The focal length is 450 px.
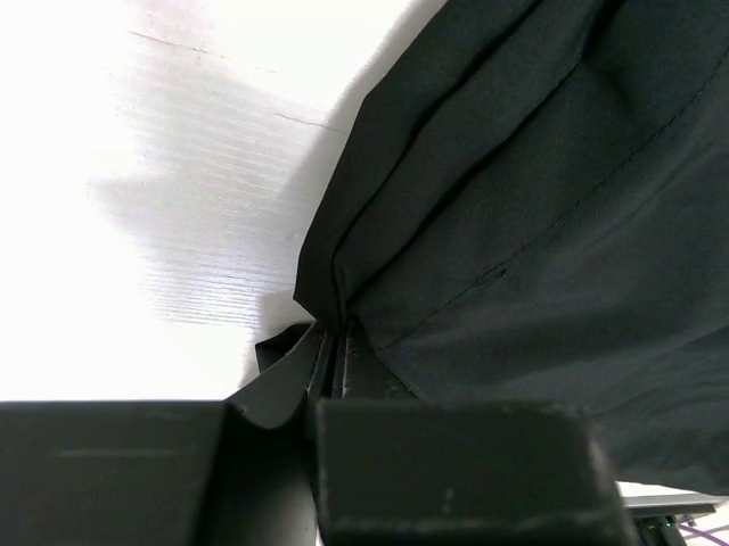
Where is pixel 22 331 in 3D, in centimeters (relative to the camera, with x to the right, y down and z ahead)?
(-10.5, 1.7, 14.0)

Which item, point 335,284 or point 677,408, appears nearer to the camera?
point 335,284

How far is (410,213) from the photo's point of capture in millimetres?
120

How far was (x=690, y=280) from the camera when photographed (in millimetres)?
157

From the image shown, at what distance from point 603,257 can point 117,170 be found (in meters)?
0.14

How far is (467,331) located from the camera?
15.9 centimetres

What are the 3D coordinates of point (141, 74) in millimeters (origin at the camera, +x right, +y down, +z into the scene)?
(-41, -39, 86)

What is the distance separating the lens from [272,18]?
81 mm

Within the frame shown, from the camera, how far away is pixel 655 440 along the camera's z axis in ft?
0.94

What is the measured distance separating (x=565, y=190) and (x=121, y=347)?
148mm

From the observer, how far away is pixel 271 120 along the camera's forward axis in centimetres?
9.6

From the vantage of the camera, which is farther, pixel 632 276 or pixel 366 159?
pixel 632 276

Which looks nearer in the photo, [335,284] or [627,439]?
[335,284]

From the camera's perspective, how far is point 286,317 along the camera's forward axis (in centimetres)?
15.2

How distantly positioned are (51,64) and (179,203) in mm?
37

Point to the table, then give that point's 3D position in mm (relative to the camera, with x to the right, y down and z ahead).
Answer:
[172,228], at (-48, -13, 116)

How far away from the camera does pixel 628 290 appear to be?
0.16 metres

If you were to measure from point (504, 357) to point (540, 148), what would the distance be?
0.301 feet
